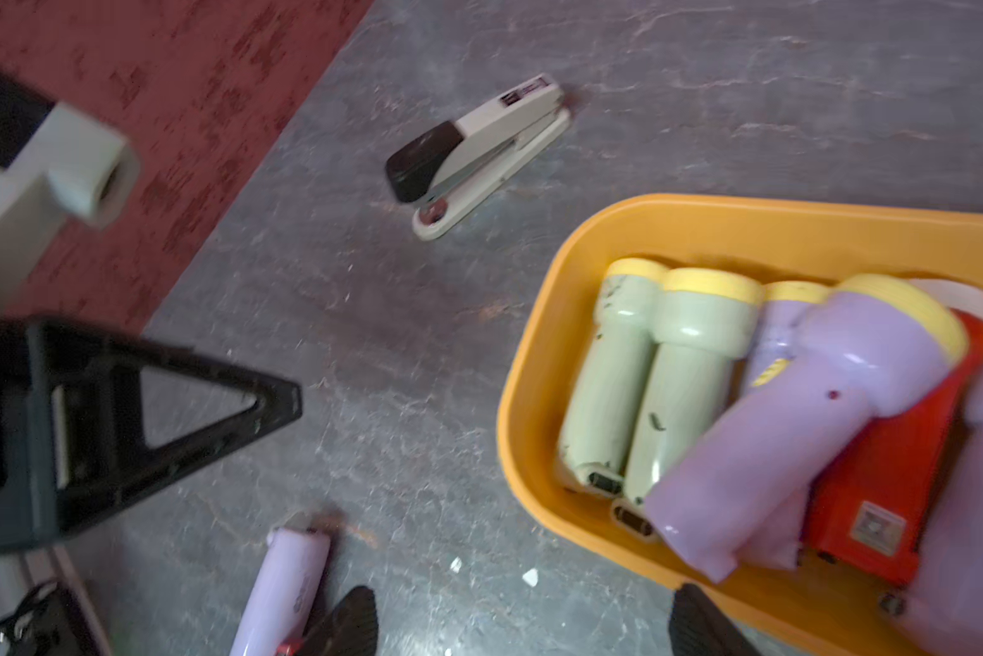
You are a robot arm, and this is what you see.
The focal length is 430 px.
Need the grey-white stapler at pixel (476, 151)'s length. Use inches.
Approximately 5.8 in

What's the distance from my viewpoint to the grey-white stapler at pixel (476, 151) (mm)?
Approximately 326 mm

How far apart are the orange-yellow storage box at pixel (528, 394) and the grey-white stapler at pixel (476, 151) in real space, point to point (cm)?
Approximately 20.2 cm

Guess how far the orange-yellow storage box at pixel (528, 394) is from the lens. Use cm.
Approximately 22.0 cm

